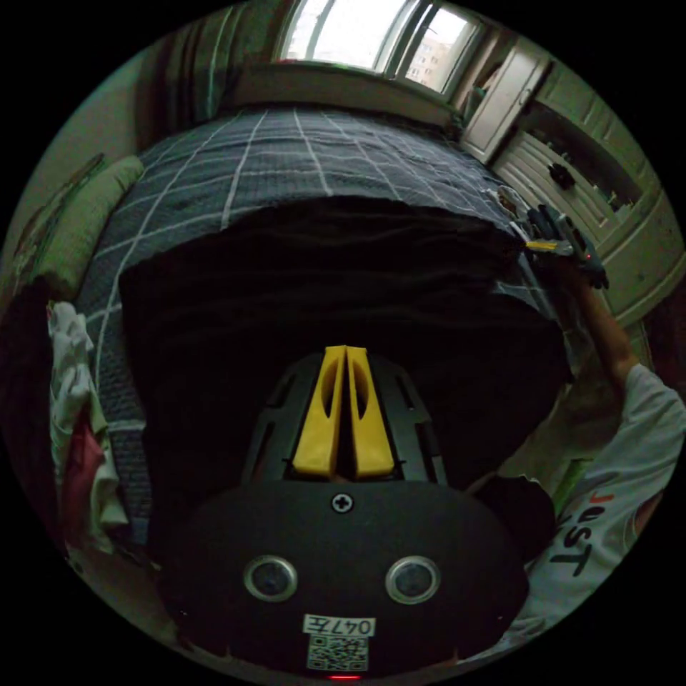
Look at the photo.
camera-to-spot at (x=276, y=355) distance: 17.8 centimetres
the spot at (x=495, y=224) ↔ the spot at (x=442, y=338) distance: 76.5 centimetres
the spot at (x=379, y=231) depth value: 30.7 centimetres
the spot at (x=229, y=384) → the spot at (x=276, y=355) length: 5.0 centimetres
